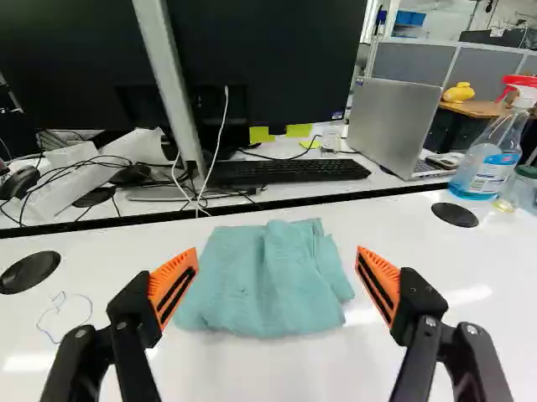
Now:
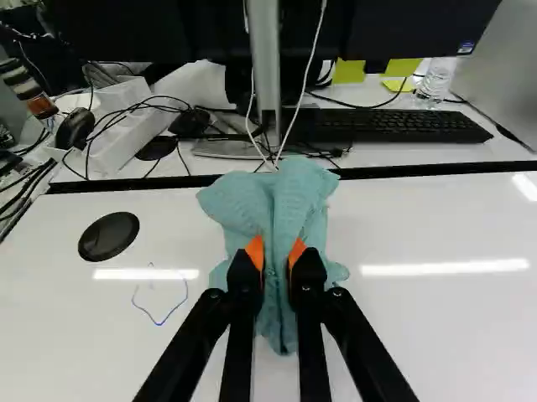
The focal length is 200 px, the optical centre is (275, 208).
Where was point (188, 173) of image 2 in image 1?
[118, 215]
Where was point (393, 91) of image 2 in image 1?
[305, 148]
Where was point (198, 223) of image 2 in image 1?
[118, 254]
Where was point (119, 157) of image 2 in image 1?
[56, 205]
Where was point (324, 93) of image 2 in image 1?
[254, 151]
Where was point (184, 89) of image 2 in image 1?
[128, 150]
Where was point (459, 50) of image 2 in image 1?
[332, 117]
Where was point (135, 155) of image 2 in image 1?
[72, 203]
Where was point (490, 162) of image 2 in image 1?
[371, 191]
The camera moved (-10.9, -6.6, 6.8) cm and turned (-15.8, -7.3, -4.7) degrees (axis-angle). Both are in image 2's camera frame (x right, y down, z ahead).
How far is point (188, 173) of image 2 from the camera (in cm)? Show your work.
Match in image 1: (118, 215)
Lens distortion: small
Without the rotation = (118, 215) rotated by (15.8, 7.3, 4.7) degrees = (153, 149)
Parallax in x = 153 - 188 = -35 px
Pixels from centre = 153 - 275 = -122 px
Depth = (focal length · move right - pixels from centre · move ahead) / parallax = (200 · (-10.9) - (-122) · 6.8) / (-35) = (-2180 - (-829.6)) / (-35) = -1350.4 / (-35) = 38.6 cm
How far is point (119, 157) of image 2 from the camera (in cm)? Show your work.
Match in image 1: (56, 205)
Lens distortion: too large to triangulate
Depth ≈ 39.3 cm
